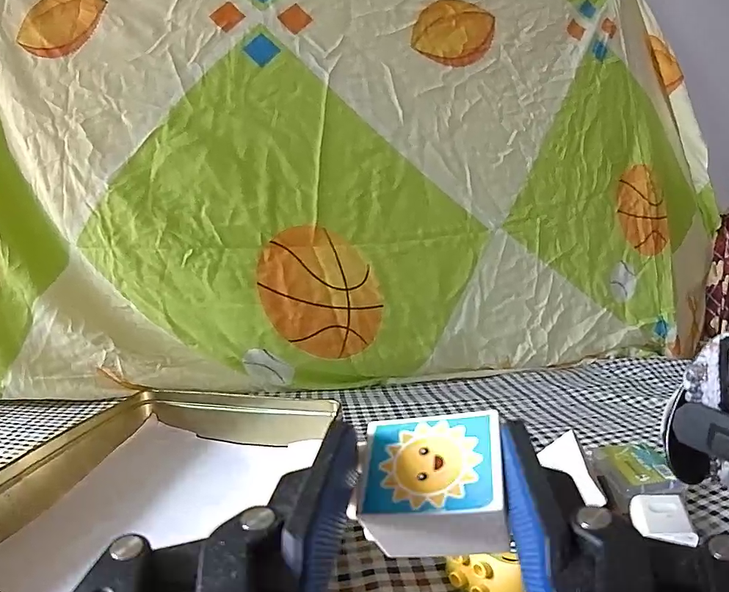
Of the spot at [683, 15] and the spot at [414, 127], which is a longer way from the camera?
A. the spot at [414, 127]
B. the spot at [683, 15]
B.
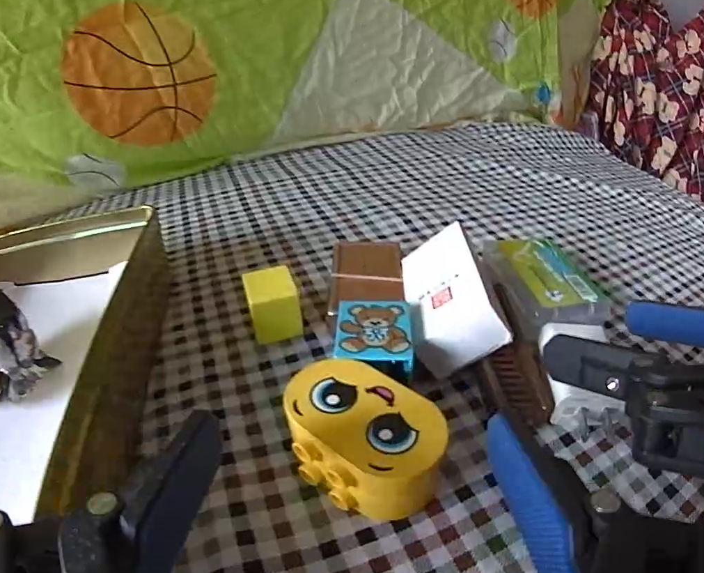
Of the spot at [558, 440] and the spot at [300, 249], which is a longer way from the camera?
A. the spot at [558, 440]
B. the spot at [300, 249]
B.
